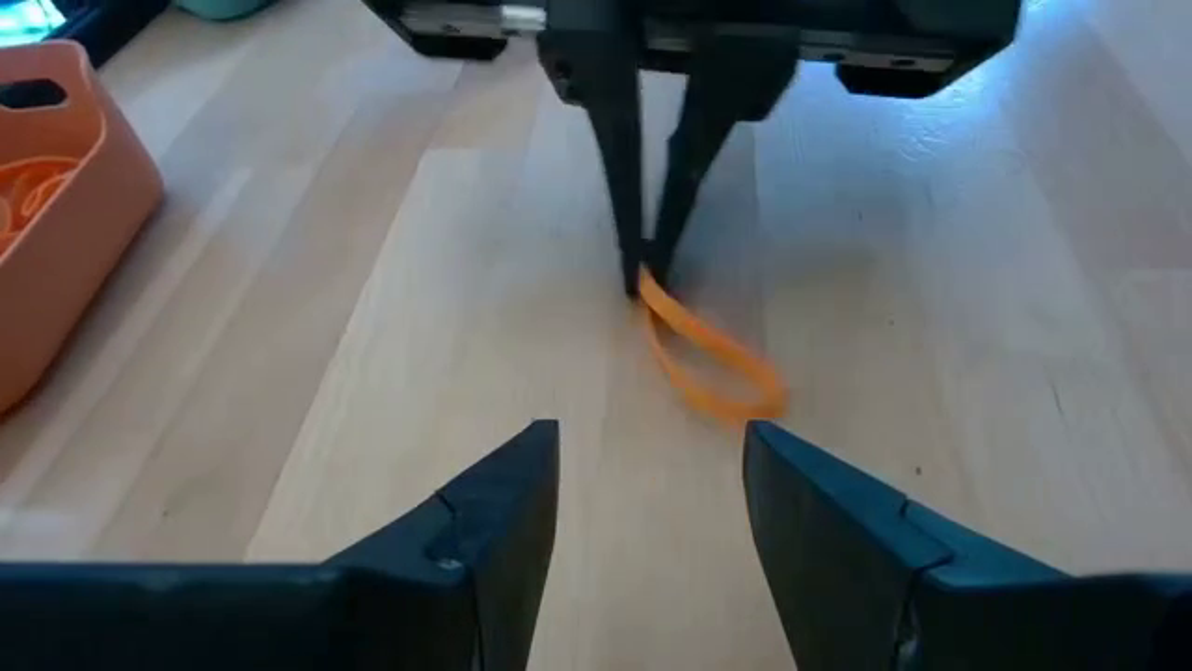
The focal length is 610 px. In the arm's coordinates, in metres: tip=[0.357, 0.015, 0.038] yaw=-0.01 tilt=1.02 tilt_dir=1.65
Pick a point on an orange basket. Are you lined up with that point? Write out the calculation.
Orange basket: pixel (97, 204)
Where the gripper would land if lowered vertically: (671, 536)
Offset right in the picture ~ -0.200 m
Offset up in the picture ~ 0.123 m
Picture right, in the arm's axes = (cos(yaw), sin(yaw)) = (cos(-0.01), sin(-0.01)) = (1.000, -0.010)
Picture up, in the arm's axes = (-sin(yaw), cos(yaw)) = (0.010, 1.000)
Move = offset right * picture right + offset up * picture up = -0.200 * (1.000, -0.010) + 0.123 * (0.010, 1.000) = (-0.199, 0.125) m
New position = tip + move = (0.357, 0.015) + (-0.199, 0.125) = (0.158, 0.140) m
Distance to move = sqrt((-0.199)**2 + 0.125**2) = 0.235 m
Lined up (within 0.02 m)? 0.235 >= 0.02, so no
